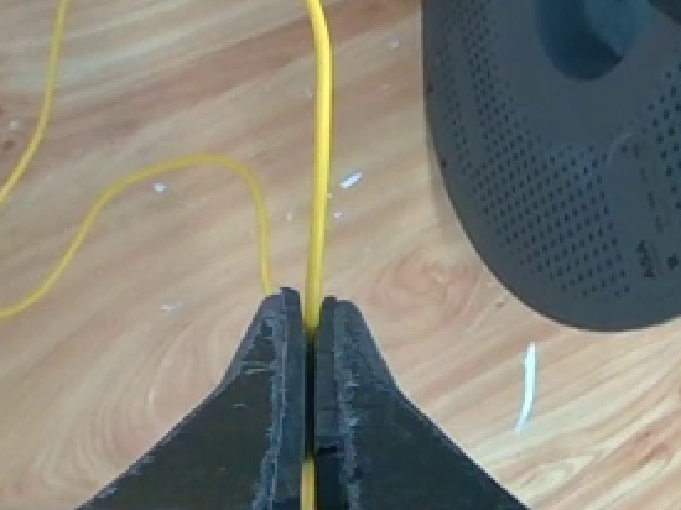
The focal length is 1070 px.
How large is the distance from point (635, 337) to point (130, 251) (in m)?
0.208

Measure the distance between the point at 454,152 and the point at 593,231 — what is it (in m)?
0.073

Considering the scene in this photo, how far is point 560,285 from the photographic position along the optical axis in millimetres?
318

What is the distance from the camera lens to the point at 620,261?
293 mm

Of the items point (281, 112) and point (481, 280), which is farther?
point (481, 280)

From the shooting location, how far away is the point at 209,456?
0.296 feet

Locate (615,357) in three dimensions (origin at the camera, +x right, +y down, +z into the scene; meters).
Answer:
(0.109, 0.040, 0.432)

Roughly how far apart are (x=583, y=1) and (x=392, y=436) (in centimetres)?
24.5

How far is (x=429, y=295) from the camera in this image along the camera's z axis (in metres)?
0.398

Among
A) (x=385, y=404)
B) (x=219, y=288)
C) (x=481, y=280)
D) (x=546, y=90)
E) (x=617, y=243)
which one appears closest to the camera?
(x=385, y=404)

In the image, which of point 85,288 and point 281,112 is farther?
point 281,112

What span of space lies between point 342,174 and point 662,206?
137 millimetres

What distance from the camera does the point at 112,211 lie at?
0.351m

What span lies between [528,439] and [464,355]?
4.3 cm

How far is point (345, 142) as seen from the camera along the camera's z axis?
1.264 feet

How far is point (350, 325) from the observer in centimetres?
12.9

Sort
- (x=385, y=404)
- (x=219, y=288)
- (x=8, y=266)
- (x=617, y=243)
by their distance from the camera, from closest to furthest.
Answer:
(x=385, y=404) → (x=617, y=243) → (x=8, y=266) → (x=219, y=288)

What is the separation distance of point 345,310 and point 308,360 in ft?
0.062

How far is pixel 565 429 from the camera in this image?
0.422 meters

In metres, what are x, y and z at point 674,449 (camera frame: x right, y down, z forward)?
(0.136, 0.079, 0.443)

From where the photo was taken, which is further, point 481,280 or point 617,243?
point 481,280

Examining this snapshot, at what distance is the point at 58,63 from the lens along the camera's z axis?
34.4cm

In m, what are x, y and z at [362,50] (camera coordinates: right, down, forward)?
(0.008, -0.075, 0.388)
